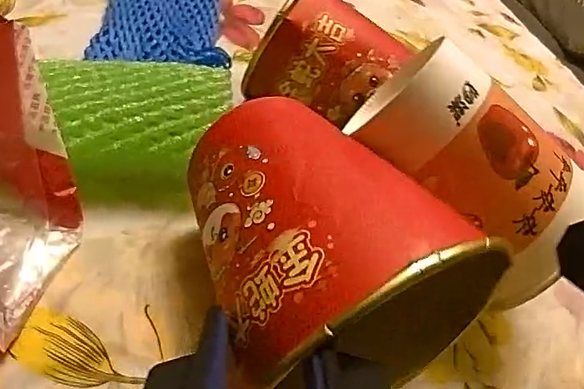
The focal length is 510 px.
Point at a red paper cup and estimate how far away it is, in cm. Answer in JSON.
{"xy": [322, 246], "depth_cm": 11.0}
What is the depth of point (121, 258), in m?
0.16
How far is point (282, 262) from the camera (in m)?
0.11
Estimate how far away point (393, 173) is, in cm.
12.8
